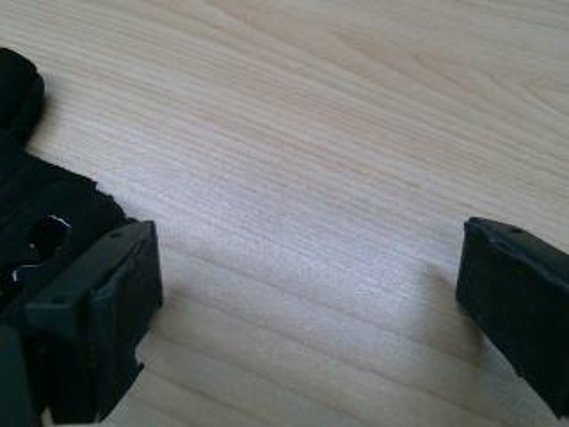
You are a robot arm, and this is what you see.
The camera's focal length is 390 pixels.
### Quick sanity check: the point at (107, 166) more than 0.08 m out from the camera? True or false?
true

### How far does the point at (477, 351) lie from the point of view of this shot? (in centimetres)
9.9 cm

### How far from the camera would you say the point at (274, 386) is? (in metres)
0.094 m

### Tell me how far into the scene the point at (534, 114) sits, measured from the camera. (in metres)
0.138 m

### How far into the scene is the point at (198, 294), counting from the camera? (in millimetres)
104 mm

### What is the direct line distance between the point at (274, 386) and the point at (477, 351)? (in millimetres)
52 mm

